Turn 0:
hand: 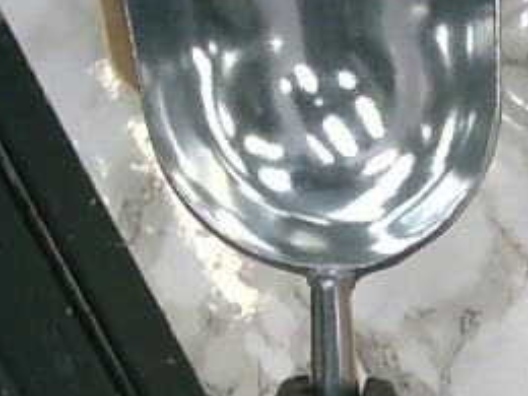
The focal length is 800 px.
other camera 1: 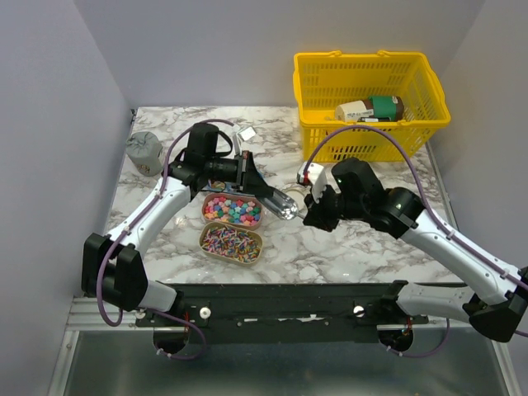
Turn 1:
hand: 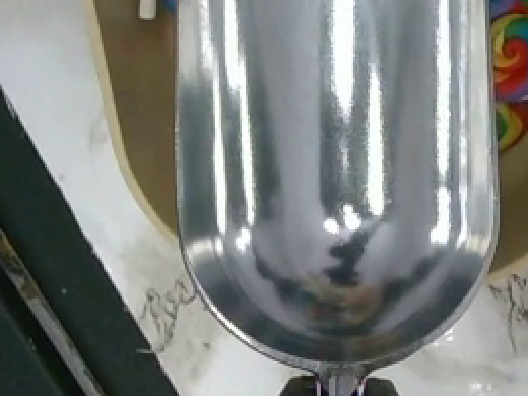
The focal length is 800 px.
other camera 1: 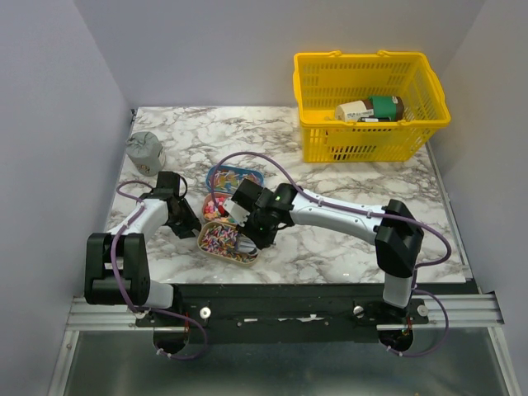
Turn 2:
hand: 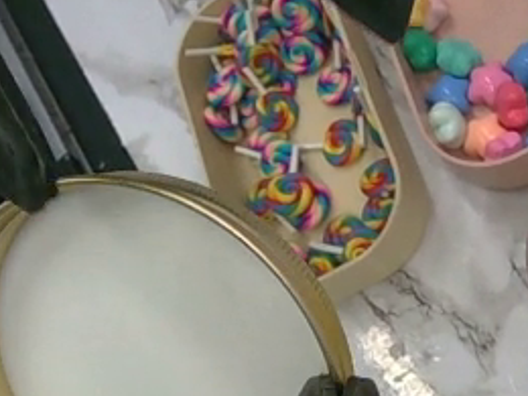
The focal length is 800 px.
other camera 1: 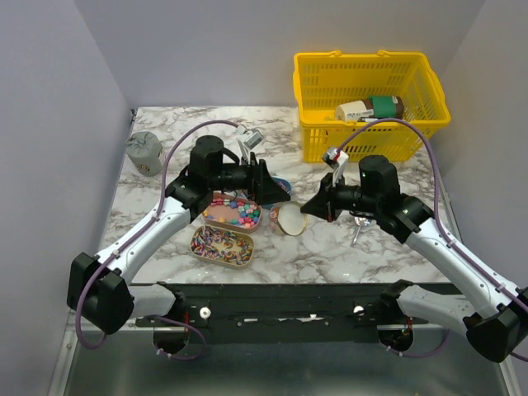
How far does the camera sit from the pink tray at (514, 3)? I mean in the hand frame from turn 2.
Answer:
The camera is separated from the pink tray at (514, 3) by 41.0cm.
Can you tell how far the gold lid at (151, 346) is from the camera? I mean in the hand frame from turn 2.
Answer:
The camera is separated from the gold lid at (151, 346) by 16.4cm.
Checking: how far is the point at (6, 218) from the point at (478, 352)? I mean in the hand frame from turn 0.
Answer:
The point at (478, 352) lies at a distance from the point at (6, 218) of about 23.5cm.
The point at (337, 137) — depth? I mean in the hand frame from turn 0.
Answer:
From where the picture was taken, the point at (337, 137) is about 12.1cm away.
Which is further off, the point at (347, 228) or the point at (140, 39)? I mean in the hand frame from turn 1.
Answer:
Looking at the point at (347, 228) and the point at (140, 39), the one further back is the point at (140, 39).
